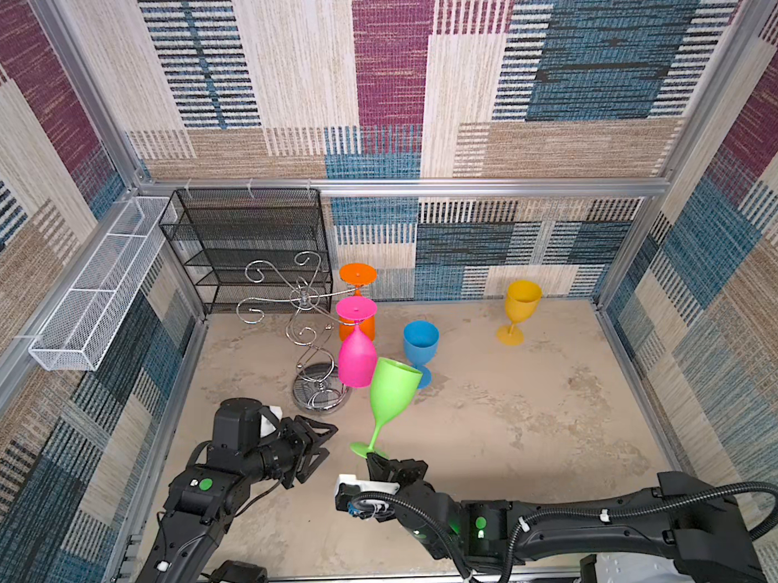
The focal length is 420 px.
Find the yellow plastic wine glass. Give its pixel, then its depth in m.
(521, 301), 1.024 m
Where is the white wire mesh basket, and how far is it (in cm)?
(77, 337), 70.9 cm
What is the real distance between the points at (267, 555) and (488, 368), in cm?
66.5
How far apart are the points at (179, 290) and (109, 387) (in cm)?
39.3
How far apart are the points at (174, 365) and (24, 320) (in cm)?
48.1
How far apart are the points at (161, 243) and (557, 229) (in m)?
0.959
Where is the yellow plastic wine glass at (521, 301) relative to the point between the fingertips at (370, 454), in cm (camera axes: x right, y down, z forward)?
35.8, -29.7, 29.7
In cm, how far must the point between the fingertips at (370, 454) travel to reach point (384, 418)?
6.6
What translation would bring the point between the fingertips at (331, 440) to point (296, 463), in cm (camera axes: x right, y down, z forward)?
-4.2, 1.6, -9.4
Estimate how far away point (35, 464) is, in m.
0.679
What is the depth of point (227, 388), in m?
1.055
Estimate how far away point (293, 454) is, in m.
0.652
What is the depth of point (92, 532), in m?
0.801
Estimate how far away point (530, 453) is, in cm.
94.6
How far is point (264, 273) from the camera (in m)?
0.808
